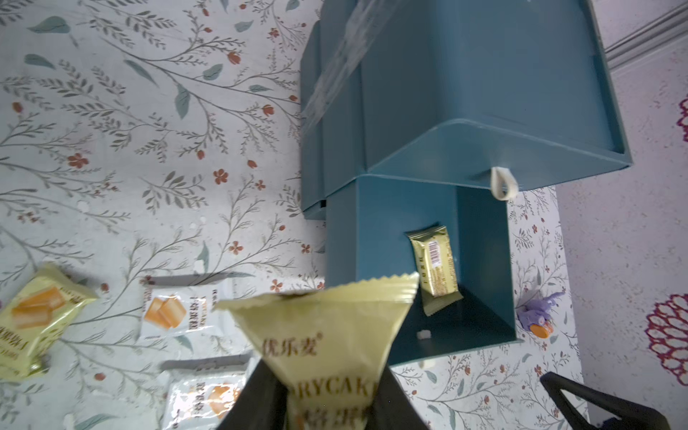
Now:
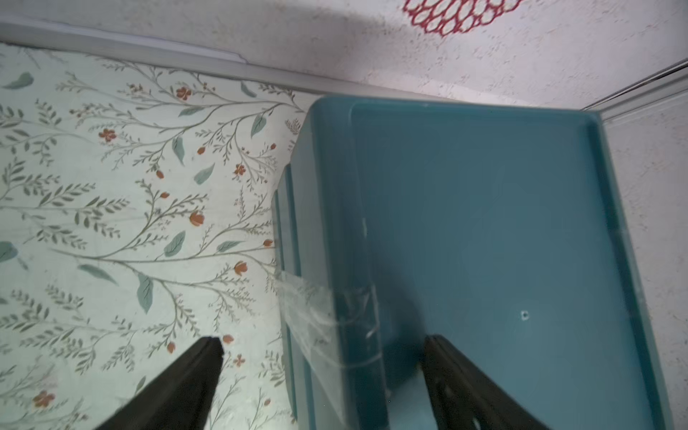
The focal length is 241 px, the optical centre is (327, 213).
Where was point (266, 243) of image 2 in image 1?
[291, 98]
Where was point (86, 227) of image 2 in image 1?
[135, 31]
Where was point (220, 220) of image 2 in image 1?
[253, 66]
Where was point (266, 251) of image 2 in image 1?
[291, 104]
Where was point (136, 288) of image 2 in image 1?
[175, 96]
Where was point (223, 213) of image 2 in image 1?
[256, 61]
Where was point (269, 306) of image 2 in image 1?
[290, 149]
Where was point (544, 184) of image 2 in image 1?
out of view
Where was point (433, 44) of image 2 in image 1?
out of view
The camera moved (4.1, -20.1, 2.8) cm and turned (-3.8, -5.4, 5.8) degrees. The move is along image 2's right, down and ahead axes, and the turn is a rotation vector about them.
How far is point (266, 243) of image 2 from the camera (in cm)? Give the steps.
Match in image 1: (291, 98)
Lens distortion: small, but non-square pixels can throw off triangulation
Estimated depth: about 29.7 cm
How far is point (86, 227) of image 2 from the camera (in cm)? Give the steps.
Match in image 1: (135, 31)
Lens distortion: small, but non-square pixels can throw off triangulation
Estimated depth: about 24.8 cm
